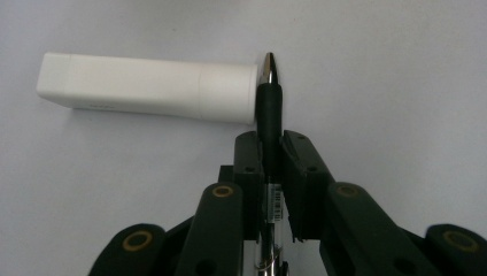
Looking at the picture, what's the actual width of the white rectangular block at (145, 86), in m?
Around 0.022m
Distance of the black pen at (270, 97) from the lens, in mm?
Around 92mm
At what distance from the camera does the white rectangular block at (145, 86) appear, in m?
Around 0.098m
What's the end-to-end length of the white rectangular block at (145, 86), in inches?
Around 3.4in
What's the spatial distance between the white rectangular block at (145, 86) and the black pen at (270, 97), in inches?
Around 1.9in
